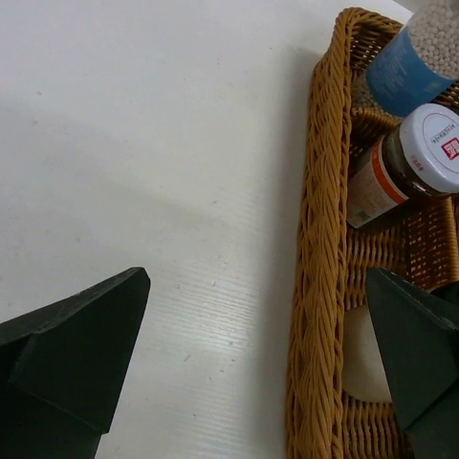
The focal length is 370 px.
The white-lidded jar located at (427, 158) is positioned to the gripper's right.
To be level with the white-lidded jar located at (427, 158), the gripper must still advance 9.6 cm.
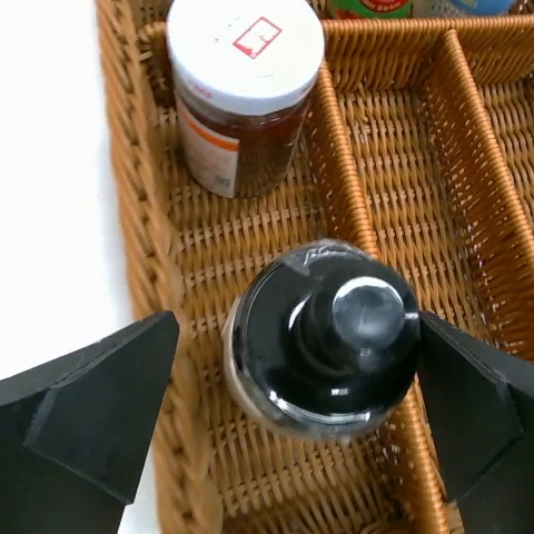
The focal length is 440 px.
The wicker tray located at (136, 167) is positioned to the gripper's left.
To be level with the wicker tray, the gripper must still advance 7.6 cm.
